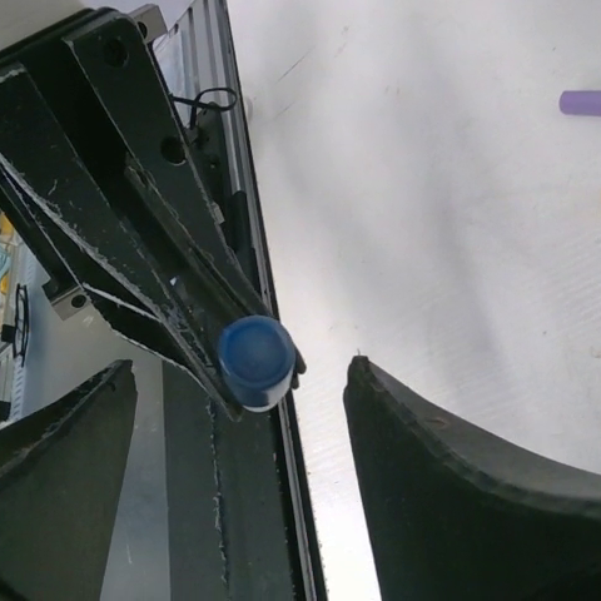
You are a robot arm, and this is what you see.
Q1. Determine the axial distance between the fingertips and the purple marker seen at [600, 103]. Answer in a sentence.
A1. For the fingertips to be even with the purple marker seen at [600, 103], the arm must advance 177 mm.

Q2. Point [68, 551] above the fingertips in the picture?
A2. No.

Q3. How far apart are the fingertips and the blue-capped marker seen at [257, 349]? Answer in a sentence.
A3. The gap between the jaw tips and the blue-capped marker seen at [257, 349] is about 10 mm.

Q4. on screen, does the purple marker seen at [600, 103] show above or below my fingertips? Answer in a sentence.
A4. In the shot, the purple marker seen at [600, 103] is above the fingertips.

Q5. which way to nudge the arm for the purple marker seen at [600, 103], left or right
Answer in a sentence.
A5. To center on the purple marker seen at [600, 103], the arm must translate right.

